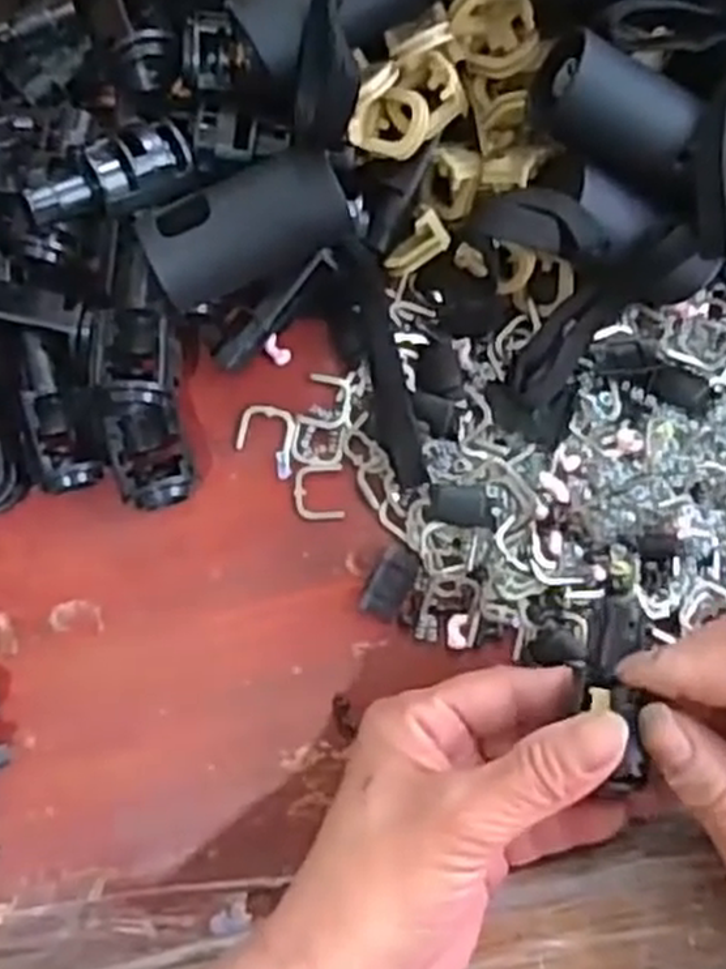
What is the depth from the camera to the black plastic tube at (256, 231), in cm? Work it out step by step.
Opposite edges: (152, 273), (342, 188)
True span across the line of sight ~ 6.4 cm
Span in the image = sqrt((342 - 152)**2 + (273 - 188)**2) = 208 px
Focal length ~ 970 px
Distance = focal length * true span / span in the image = 970 * 6.4 / 208 = 29.8 cm
